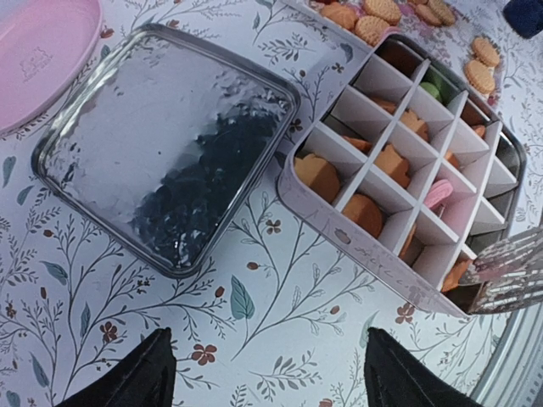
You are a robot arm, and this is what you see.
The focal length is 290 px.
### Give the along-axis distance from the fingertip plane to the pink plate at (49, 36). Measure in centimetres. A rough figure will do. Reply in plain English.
I'd say 23 cm.

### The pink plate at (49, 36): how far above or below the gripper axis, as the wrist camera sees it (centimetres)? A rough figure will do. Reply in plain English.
Approximately 16 cm up.

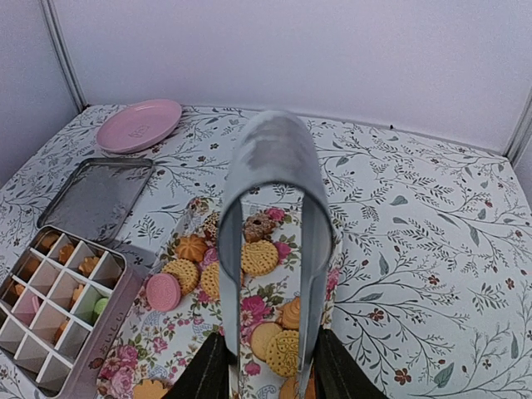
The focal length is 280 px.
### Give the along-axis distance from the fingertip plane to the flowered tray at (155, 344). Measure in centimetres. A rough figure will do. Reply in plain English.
I'd say 11 cm.

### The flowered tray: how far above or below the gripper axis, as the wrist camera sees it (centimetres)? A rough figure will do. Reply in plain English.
Approximately 17 cm down.

